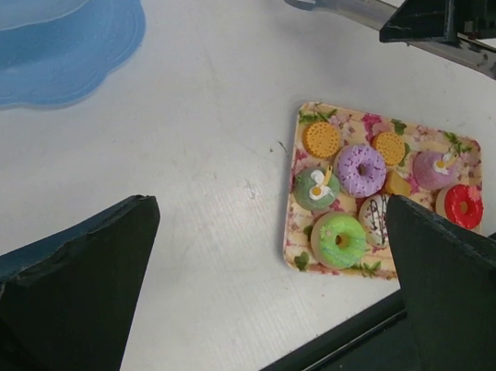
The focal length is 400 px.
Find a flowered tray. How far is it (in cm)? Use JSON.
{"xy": [360, 126], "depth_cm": 54.7}
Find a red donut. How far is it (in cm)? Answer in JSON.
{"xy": [458, 205], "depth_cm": 54.2}
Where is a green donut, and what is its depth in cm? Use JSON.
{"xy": [339, 244], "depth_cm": 49.1}
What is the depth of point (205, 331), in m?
0.448
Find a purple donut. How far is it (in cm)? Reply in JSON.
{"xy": [360, 168], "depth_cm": 51.7}
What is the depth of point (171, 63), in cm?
48.3
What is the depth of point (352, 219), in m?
0.489
